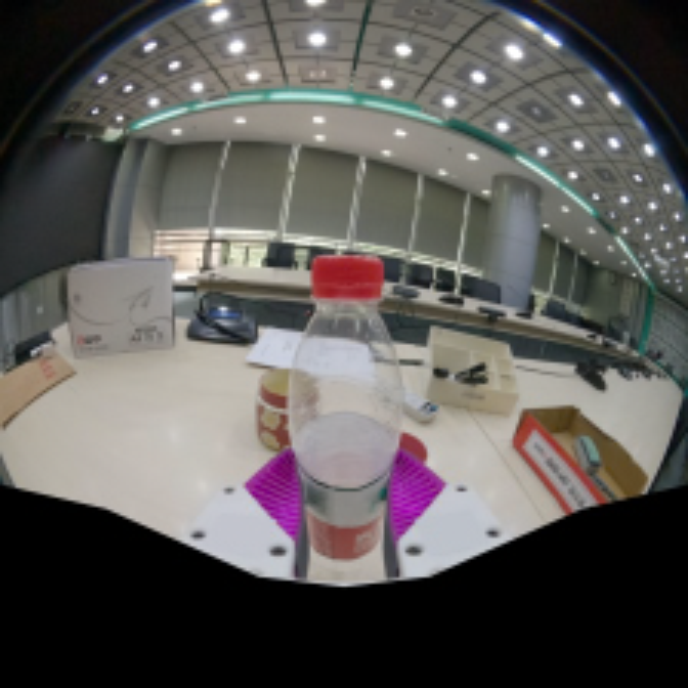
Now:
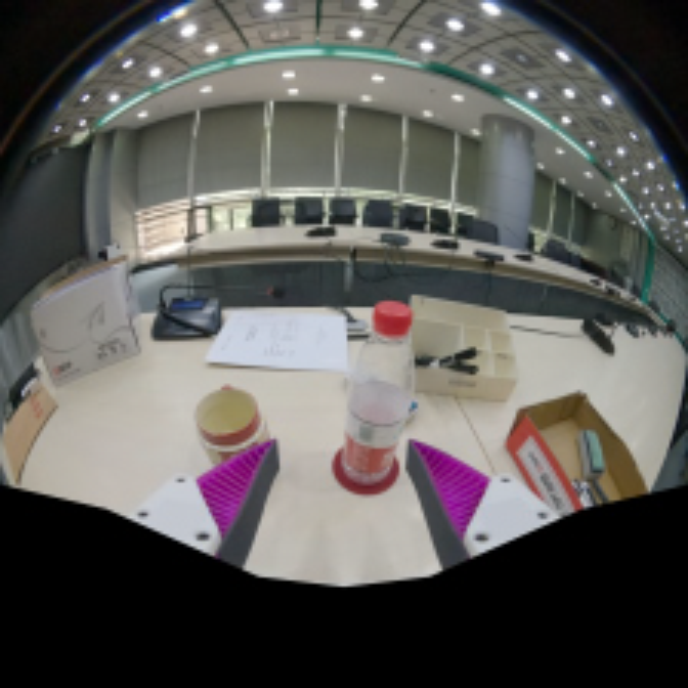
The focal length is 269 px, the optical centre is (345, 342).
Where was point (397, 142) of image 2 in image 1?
[411, 200]
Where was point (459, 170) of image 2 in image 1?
[467, 231]
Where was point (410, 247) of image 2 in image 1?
[419, 299]
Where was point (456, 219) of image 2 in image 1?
[461, 280]
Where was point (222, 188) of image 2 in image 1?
[241, 225]
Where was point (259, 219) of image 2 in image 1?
[275, 261]
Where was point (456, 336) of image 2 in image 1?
[466, 359]
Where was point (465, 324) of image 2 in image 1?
[473, 350]
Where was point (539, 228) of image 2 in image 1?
[540, 290]
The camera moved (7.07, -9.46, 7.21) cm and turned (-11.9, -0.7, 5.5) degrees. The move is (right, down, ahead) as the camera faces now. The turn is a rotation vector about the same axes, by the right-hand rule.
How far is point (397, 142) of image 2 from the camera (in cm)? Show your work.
In image 1: (411, 200)
Lens distortion: too large to triangulate
Depth ~ 411.5 cm
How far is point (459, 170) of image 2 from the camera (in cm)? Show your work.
In image 1: (467, 231)
Lens distortion: too large to triangulate
Depth ~ 462.9 cm
